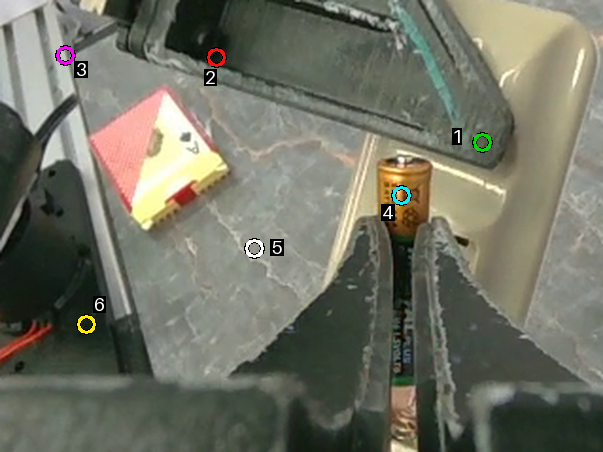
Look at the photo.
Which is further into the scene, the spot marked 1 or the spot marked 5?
spot marked 5

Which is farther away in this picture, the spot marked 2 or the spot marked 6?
spot marked 6

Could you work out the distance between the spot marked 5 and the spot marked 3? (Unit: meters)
0.288

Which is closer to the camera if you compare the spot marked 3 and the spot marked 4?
spot marked 4

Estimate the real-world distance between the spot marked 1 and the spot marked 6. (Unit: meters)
0.373

